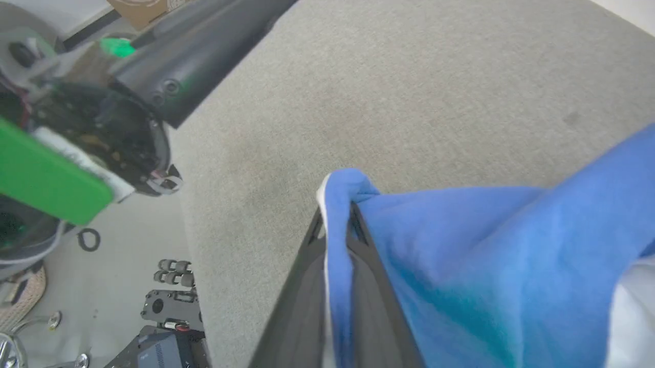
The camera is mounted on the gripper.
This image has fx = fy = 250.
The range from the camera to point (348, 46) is 25.4 centimetres.
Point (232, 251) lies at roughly 20.1 centimetres from the camera.
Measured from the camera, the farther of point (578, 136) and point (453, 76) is point (453, 76).
